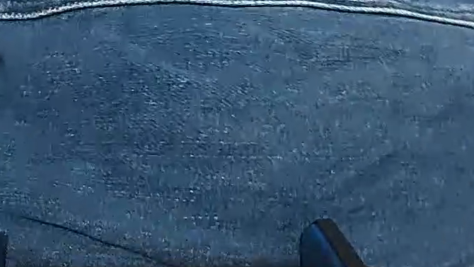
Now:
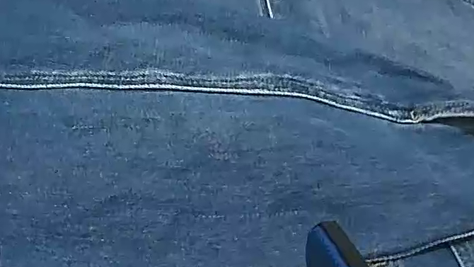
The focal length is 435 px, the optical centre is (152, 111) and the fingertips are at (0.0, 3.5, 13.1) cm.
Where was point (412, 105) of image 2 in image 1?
out of view
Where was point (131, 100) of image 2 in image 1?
[370, 26]
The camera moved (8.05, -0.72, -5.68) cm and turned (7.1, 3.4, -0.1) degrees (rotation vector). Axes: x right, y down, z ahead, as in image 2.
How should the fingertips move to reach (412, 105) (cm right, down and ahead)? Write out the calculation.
Same point in image 1: out of view, so can't triangulate
Estimated depth ≈ 22.2 cm
Right of the camera ≈ 15.3 cm
Down from the camera ≈ -0.3 cm
From the fingertips = (right, down, depth) − fingertips = (15.3, -0.3, 22.2) − (0.0, 3.5, 13.1) = (15.3, -3.8, 9.1) cm
Between the fingers? no
